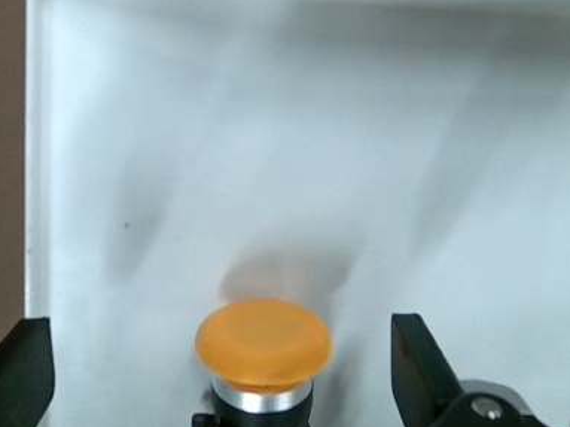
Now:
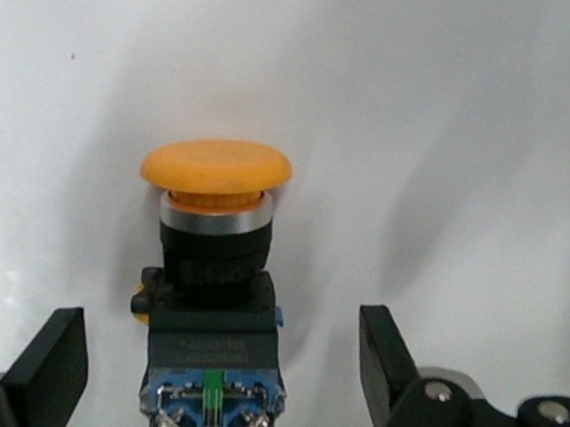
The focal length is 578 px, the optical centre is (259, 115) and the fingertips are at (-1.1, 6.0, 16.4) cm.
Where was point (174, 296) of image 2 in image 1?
out of view
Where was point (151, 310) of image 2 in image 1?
out of view
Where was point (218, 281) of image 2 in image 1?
out of view
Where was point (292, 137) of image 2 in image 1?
[327, 295]
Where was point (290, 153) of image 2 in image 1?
[326, 315]
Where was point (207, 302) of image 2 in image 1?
out of view
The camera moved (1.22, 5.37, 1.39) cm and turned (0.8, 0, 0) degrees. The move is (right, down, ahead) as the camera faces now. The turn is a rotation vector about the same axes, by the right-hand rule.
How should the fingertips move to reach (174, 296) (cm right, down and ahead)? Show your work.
Same point in image 1: out of view, so can't triangulate
Depth by eye ≈ 14.5 cm
Right of the camera = (x - centre x) × depth / focal length = (174 - 259) × 14.5 / 578 = -2.1 cm
Down from the camera = (y - centre y) × depth / focal length = (296 - 115) × 14.5 / 578 = 4.5 cm
From the fingertips = (right, down, depth) - fingertips = (-2.1, 4.5, 14.5) - (-1.1, 6.0, 16.4) = (-1.0, -1.5, -1.9) cm
Is that point where the fingertips would close? maybe
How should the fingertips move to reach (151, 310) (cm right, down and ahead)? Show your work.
Same point in image 1: out of view, so can't triangulate
Depth by eye ≈ 14.4 cm
Right of the camera = (x - centre x) × depth / focal length = (151 - 259) × 14.4 / 578 = -2.7 cm
Down from the camera = (y - centre y) × depth / focal length = (310 - 115) × 14.4 / 578 = 4.9 cm
From the fingertips = (right, down, depth) - fingertips = (-2.7, 4.9, 14.4) - (-1.1, 6.0, 16.4) = (-1.6, -1.1, -2.0) cm
Is that point where the fingertips would close? maybe
